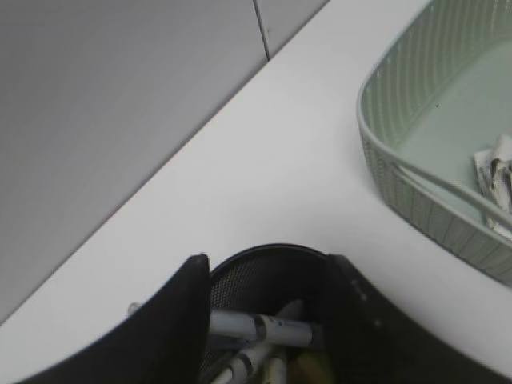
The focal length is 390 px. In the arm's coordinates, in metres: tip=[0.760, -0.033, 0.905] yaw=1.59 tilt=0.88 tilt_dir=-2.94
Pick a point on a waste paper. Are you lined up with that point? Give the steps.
Waste paper: pixel (498, 171)
Spot straight below the gripper: (286, 316)
Offset right in the picture ≈ 0.117 m
Offset up in the picture ≈ 0.087 m
Picture right, in the arm's axes = (cos(yaw), sin(yaw)) = (cos(1.59), sin(1.59)) = (-0.019, 1.000)
Picture up, in the arm's axes = (-sin(yaw), cos(yaw)) = (-1.000, -0.019)
Move = offset right * picture right + offset up * picture up = 0.117 * (-0.019, 1.000) + 0.087 * (-1.000, -0.019) = (-0.089, 0.115) m
Goal = tip + move = (0.760, -0.033) + (-0.089, 0.115) = (0.671, 0.082) m
Distance to move = sqrt((-0.089)^2 + 0.115^2) = 0.145 m
Lined up (within 0.02 m)? 0.145 >= 0.02, so no
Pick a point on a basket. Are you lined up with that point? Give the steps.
Basket: pixel (408, 201)
Spot straight below the gripper: (286, 316)
Offset right in the picture ≈ 0.060 m
Offset up in the picture ≈ 0.061 m
Picture right, in the arm's axes = (cos(yaw), sin(yaw)) = (cos(1.59), sin(1.59)) = (-0.019, 1.000)
Picture up, in the arm's axes = (-sin(yaw), cos(yaw)) = (-1.000, -0.019)
Move = offset right * picture right + offset up * picture up = 0.060 * (-0.019, 1.000) + 0.061 * (-1.000, -0.019) = (-0.062, 0.059) m
Goal = tip + move = (0.760, -0.033) + (-0.062, 0.059) = (0.698, 0.026) m
Distance to move = sqrt((-0.062)^2 + 0.059^2) = 0.086 m
Lined up (within 0.02 m)? 0.086 >= 0.02, so no
